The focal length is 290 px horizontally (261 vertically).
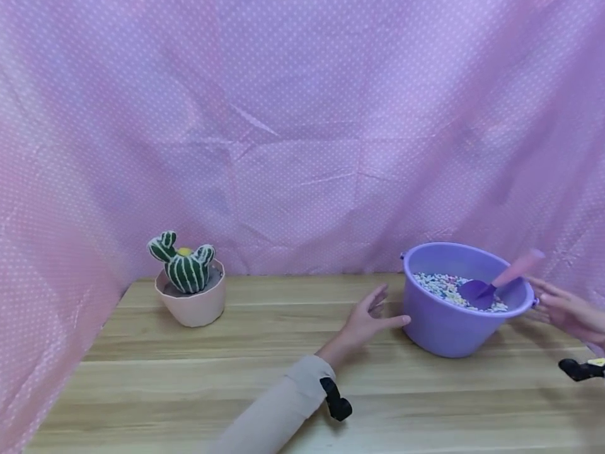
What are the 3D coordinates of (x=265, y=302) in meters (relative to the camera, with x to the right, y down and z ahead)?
(-0.086, 0.197, 0.682)

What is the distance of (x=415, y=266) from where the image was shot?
24.37 inches

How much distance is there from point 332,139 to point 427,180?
0.232 metres

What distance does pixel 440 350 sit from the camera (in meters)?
0.558

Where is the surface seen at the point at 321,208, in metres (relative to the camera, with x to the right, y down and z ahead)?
(0.042, -0.045, 0.648)

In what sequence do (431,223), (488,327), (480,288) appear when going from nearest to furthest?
(488,327) < (480,288) < (431,223)

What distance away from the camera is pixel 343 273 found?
0.785m

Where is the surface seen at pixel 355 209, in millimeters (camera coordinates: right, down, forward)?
(114, -41, 635)

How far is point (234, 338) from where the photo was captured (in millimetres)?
591

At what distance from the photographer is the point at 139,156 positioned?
21.42 inches

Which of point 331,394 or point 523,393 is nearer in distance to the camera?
point 331,394

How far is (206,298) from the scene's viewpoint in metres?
0.574

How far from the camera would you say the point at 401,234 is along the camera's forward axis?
2.338 ft

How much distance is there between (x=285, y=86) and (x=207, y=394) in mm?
602

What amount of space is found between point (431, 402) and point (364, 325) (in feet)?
0.579

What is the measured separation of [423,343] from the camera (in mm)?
566

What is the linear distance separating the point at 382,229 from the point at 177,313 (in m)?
0.486

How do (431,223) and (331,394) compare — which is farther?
(431,223)

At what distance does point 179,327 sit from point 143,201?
0.995 feet

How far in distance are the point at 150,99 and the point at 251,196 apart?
26.1 centimetres

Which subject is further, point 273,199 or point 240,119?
point 273,199

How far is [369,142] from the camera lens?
0.571 metres

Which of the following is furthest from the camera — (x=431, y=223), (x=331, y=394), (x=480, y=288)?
(x=431, y=223)
